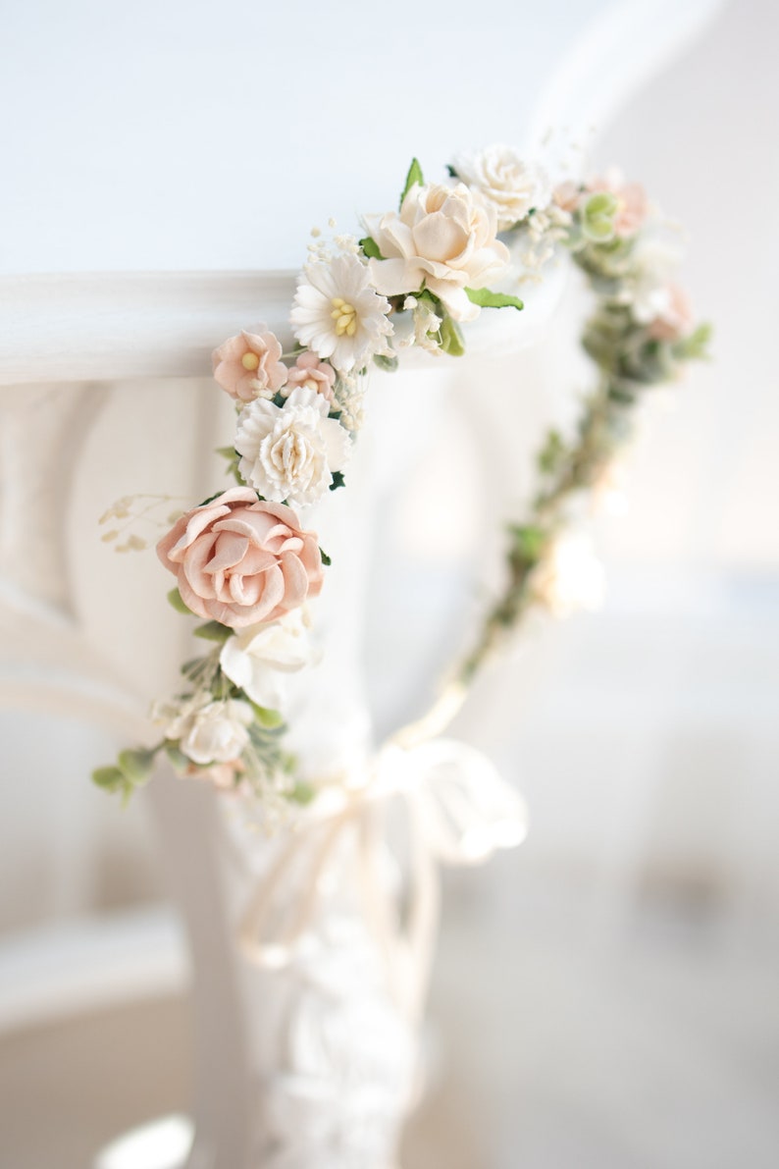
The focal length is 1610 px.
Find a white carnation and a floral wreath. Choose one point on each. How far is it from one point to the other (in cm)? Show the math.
White carnation: pixel (291, 448), depth: about 34.8 cm
Floral wreath: pixel (323, 427), depth: about 35.5 cm
Gap in the image plane: about 0.8 cm
Depth gap = 35.5 - 34.8 = 0.7 cm
Distance = sqrt(gap in the image plane^2 + depth gap^2) = sqrt(0.8^2 + 0.7^2) = 1.1 cm
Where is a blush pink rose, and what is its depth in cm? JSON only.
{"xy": [242, 558], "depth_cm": 34.6}
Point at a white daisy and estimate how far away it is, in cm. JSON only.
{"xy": [341, 313], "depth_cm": 35.4}
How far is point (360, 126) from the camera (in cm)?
41.5
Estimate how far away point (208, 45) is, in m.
0.43
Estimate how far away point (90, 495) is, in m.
0.42
